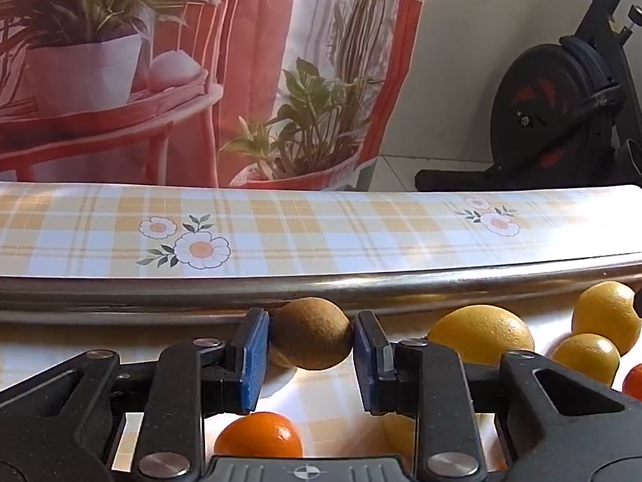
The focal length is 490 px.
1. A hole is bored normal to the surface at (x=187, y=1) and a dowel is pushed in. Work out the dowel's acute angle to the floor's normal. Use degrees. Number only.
87
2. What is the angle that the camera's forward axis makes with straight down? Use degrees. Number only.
54
